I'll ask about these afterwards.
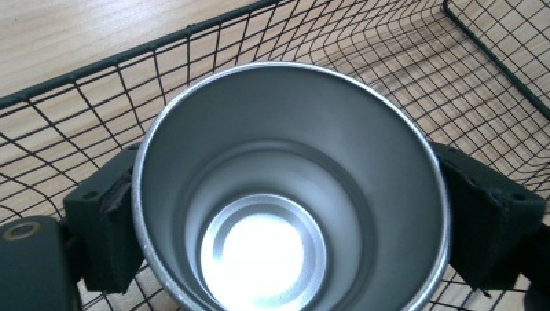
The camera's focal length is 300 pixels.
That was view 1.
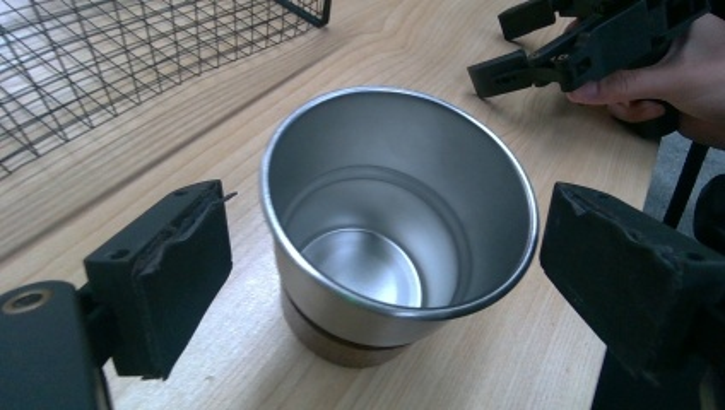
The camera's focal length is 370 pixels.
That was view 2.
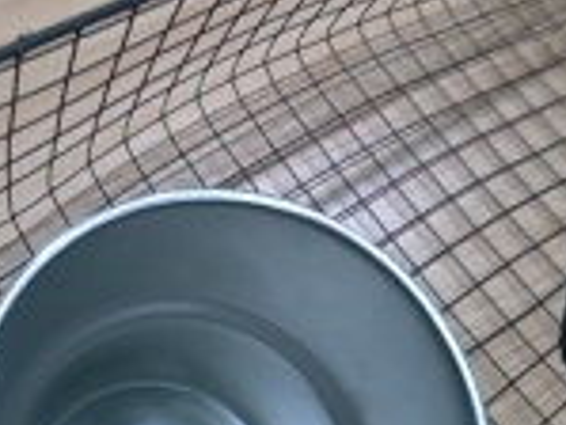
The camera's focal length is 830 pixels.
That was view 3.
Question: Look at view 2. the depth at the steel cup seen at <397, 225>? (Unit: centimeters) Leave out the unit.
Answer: 16.9

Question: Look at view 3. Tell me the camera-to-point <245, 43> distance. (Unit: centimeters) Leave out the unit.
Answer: 26.1

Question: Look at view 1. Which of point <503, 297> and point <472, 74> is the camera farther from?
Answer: point <472, 74>

